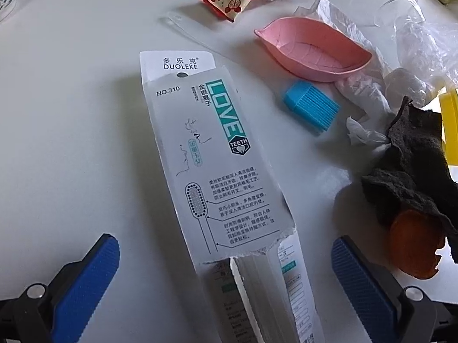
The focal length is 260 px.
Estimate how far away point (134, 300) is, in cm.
12.0
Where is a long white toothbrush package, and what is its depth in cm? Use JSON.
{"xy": [234, 215], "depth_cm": 12.6}
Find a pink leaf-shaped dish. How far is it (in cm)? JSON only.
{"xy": [308, 47], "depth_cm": 20.6}
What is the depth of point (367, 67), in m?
0.19
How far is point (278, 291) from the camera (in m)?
0.11
